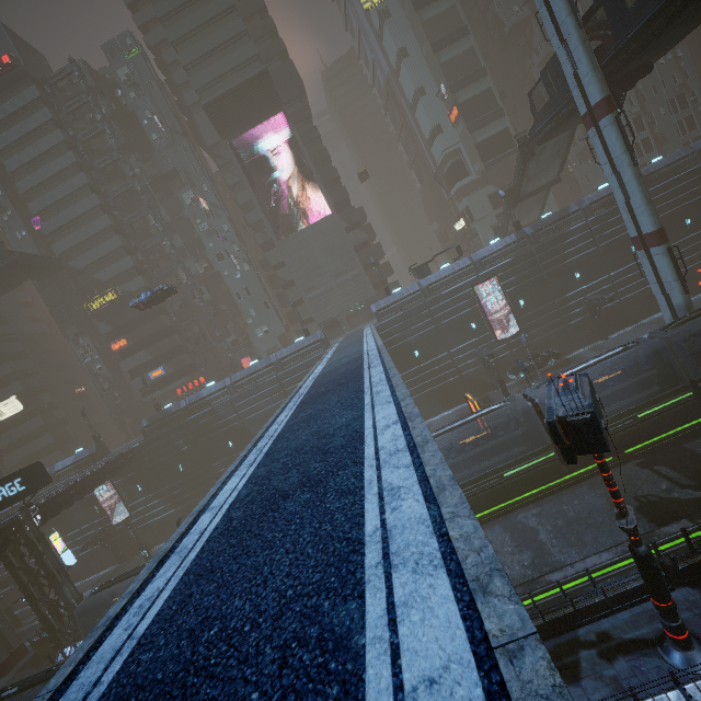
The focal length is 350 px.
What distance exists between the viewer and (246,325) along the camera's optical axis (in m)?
55.5

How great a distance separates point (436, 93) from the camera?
171 ft

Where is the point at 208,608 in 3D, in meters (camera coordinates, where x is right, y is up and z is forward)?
(-1.53, -2.78, 3.78)

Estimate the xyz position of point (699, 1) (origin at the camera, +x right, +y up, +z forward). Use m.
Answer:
(17.01, 17.01, 17.09)

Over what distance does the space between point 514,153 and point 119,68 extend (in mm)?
55658

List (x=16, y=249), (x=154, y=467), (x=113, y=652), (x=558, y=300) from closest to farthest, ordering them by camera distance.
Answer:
(x=113, y=652), (x=558, y=300), (x=154, y=467), (x=16, y=249)

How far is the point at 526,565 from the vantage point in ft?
58.3

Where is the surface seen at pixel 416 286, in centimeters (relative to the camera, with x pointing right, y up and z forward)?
(711, 688, 3762)

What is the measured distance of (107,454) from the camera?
42875mm

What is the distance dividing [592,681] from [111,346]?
56.8 metres

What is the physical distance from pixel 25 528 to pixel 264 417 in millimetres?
20827

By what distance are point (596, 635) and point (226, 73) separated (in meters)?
58.5

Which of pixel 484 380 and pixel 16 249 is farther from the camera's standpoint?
pixel 16 249

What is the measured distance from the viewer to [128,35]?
153 ft

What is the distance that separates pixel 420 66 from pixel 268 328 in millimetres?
44945

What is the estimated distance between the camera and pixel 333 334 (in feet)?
164

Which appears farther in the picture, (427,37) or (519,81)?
(519,81)

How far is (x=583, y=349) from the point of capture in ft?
120

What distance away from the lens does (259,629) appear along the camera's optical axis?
3.13 m

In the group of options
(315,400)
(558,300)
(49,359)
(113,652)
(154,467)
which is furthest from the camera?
(49,359)

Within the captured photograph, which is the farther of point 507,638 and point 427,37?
point 427,37

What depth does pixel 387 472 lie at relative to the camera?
476 cm

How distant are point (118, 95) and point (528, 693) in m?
66.7
